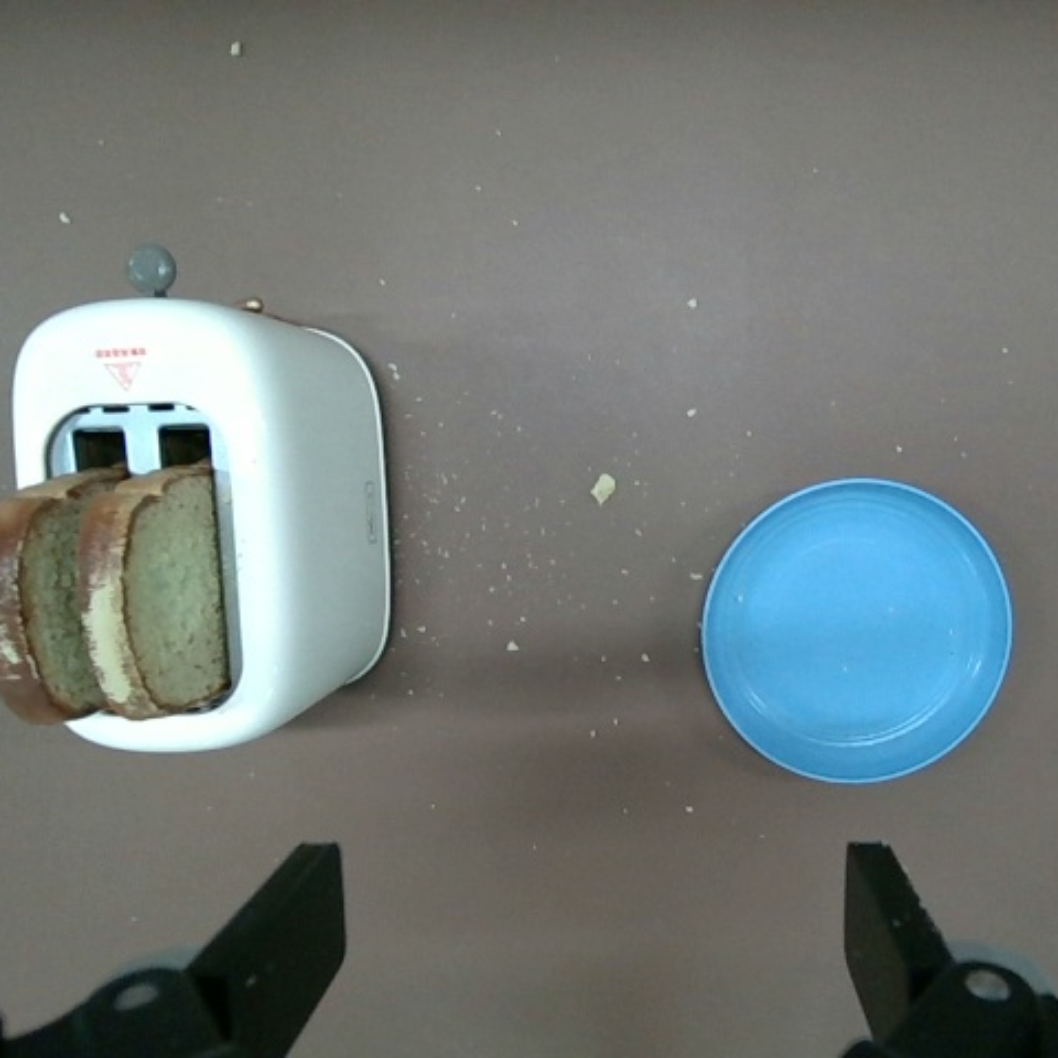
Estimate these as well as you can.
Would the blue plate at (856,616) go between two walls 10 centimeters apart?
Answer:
nope
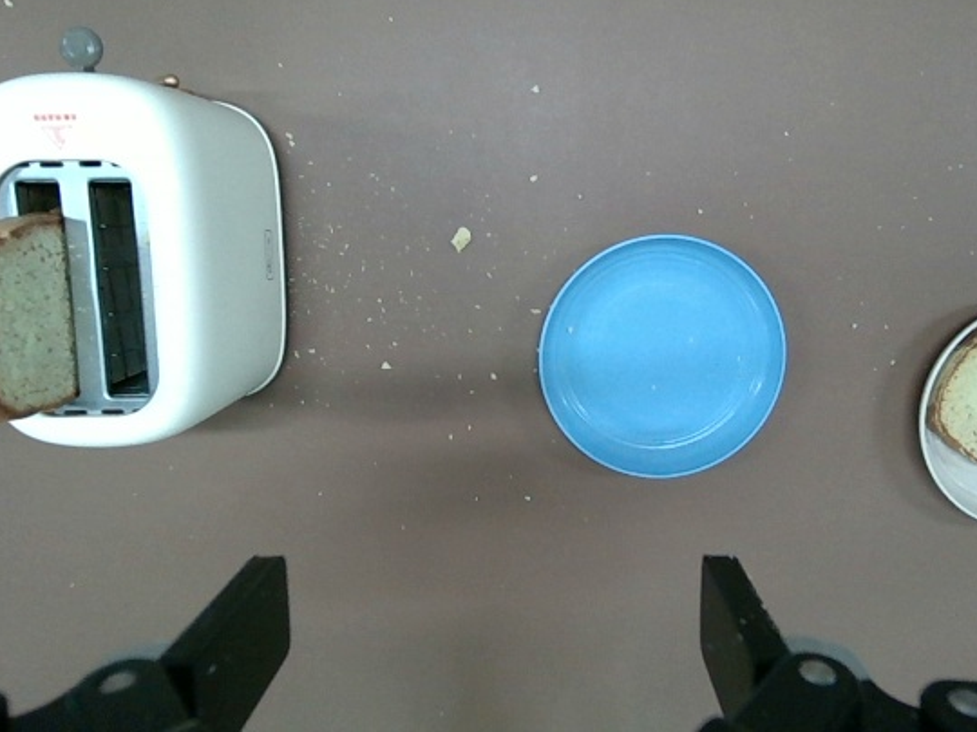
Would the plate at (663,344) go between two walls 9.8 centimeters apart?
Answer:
nope
